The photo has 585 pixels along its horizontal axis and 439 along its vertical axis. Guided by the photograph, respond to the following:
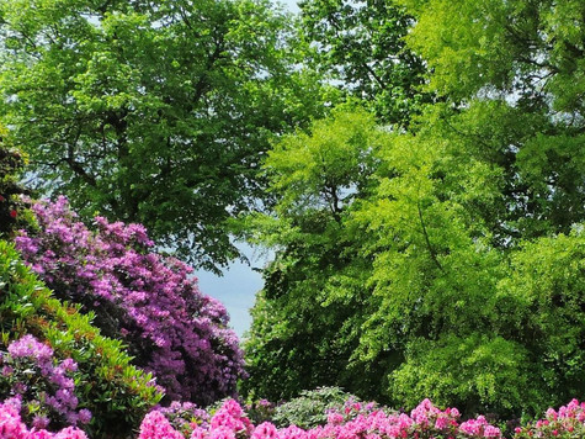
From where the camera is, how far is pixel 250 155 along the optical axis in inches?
886

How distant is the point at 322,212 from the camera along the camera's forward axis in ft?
54.0

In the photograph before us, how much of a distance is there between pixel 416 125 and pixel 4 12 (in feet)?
41.3

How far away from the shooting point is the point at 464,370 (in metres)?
12.6

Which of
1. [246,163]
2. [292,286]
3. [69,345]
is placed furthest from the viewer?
[246,163]

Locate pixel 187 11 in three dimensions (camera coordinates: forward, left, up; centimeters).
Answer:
(2327, 288, 593)

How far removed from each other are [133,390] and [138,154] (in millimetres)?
15027

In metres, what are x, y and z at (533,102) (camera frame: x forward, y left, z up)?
(16.47, -5.33, 2.59)

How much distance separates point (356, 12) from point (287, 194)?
9.31m

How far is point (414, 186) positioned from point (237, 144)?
9523 millimetres

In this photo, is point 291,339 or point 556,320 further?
point 291,339

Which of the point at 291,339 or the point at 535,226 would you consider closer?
the point at 535,226

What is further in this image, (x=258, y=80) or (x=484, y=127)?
(x=258, y=80)

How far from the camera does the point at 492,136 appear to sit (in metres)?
15.6

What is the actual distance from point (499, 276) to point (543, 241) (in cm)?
107

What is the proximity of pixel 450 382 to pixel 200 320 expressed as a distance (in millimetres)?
4218

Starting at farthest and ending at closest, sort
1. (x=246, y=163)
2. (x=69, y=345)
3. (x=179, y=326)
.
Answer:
(x=246, y=163)
(x=179, y=326)
(x=69, y=345)

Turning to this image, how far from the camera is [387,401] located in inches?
618

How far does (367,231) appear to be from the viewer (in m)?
15.0

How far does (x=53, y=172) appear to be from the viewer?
2332cm

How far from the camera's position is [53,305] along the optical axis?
7.55 m

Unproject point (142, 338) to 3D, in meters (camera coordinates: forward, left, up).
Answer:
(10.29, 1.90, -1.56)

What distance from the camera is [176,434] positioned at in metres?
4.02
